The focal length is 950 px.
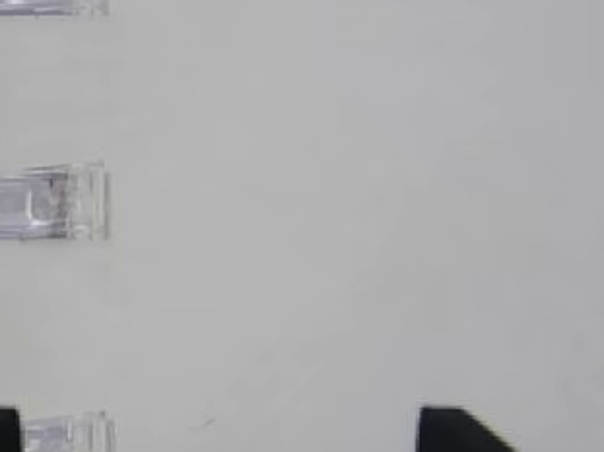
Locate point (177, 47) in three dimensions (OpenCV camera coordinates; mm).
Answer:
(-58, -83, 445)

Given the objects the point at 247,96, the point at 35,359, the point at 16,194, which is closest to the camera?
the point at 35,359

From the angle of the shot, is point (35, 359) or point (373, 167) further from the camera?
point (373, 167)

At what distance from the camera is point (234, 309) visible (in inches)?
13.76

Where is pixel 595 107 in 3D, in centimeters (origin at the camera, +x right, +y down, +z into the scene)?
(13.4, -5.4, 45.5)

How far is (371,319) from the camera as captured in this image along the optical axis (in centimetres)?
35.8

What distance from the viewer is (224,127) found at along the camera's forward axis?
1.364ft

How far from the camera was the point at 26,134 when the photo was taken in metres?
0.395

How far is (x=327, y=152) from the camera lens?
414 mm

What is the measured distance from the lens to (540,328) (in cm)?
36.8

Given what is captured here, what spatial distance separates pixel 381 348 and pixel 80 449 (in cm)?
11.5

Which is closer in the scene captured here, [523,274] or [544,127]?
[523,274]

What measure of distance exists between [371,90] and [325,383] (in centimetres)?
16.3

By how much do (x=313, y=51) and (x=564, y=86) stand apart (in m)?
0.119

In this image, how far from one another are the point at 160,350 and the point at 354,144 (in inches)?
5.47

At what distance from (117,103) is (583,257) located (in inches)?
8.12

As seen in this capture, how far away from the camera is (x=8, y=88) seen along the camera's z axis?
0.412m

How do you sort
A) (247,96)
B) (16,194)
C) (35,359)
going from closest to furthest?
1. (35,359)
2. (16,194)
3. (247,96)

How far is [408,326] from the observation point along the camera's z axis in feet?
1.173

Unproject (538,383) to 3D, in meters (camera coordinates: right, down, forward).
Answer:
(0.085, 0.057, 0.350)

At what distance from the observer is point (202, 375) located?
0.329 meters

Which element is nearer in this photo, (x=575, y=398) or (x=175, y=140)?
(x=575, y=398)

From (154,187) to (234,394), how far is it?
10.3 centimetres
